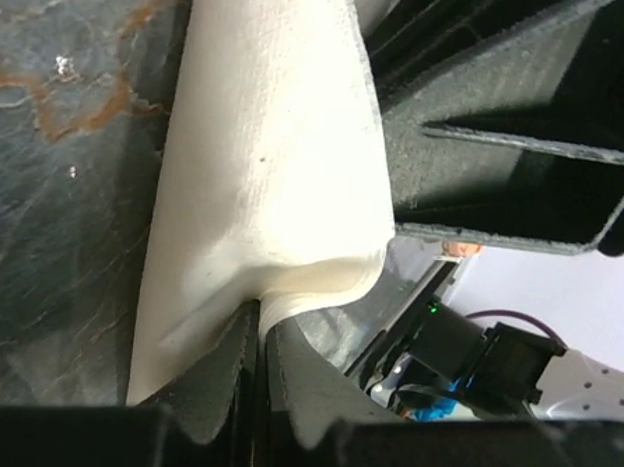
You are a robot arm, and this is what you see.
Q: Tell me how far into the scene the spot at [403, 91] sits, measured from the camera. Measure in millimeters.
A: around 95 millimeters
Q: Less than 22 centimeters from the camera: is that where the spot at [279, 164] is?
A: yep
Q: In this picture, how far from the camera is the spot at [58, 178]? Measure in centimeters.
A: around 8.0 centimeters
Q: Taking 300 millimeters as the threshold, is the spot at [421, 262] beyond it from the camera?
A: yep
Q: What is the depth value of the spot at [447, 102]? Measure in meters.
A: around 0.098 meters
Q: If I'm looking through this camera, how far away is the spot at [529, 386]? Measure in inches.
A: around 18.7 inches
